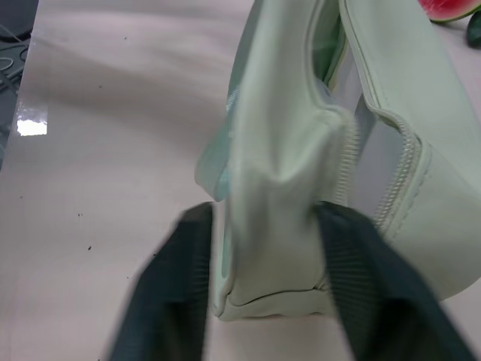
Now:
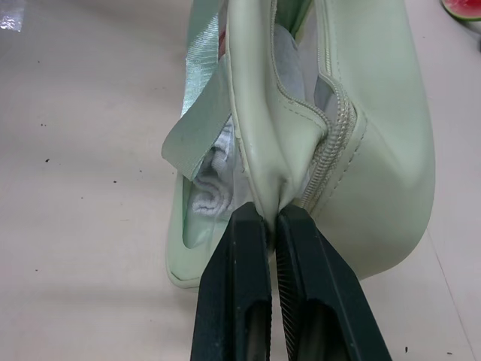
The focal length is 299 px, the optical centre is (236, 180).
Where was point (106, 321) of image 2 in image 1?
out of view
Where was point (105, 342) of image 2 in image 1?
out of view
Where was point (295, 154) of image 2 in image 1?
moved
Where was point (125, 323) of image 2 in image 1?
out of view
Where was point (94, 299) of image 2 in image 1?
out of view
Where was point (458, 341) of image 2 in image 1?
out of view
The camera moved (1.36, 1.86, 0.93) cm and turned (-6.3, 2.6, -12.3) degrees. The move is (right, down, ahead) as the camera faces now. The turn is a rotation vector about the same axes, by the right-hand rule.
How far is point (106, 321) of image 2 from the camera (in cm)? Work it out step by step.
Match in image 1: out of view, so can't triangulate
Depth by eye ≈ 17.8 cm
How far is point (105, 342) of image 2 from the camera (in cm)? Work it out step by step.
Match in image 1: out of view, so can't triangulate
Depth by eye ≈ 17.4 cm
